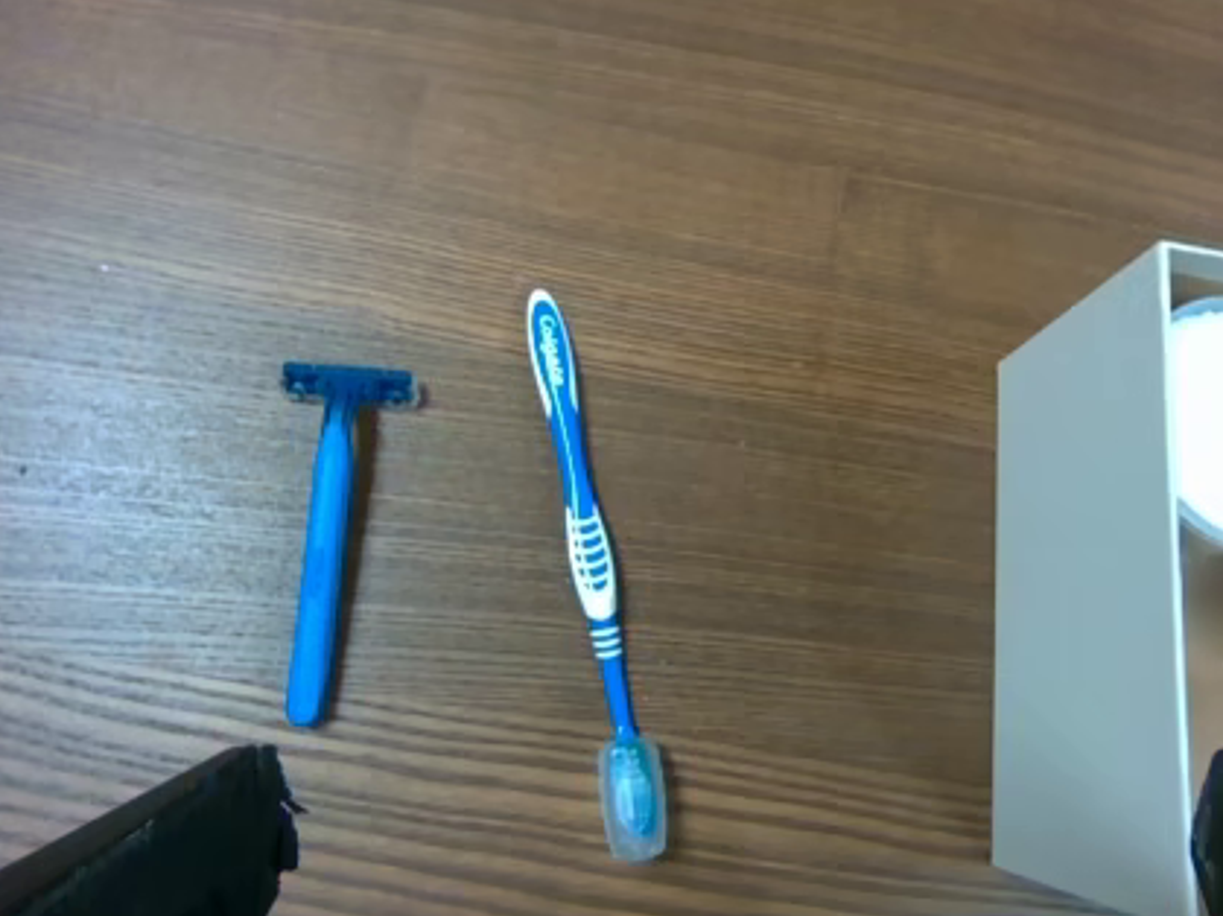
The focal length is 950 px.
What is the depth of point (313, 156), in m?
0.33
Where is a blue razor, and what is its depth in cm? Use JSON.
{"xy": [351, 386], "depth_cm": 30.3}
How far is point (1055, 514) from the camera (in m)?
0.31
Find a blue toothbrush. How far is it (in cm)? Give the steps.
Pixel: (631, 754)
Opposite edges: (555, 305), (643, 858)
Apparent span = sqrt((643 - 555)**2 + (858 - 305)**2) = 560 px
Real span ~ 18.1 cm
Depth = focal length * real span / apparent span = 950 * 18.1 / 560 = 30.7 cm
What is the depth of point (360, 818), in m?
0.28
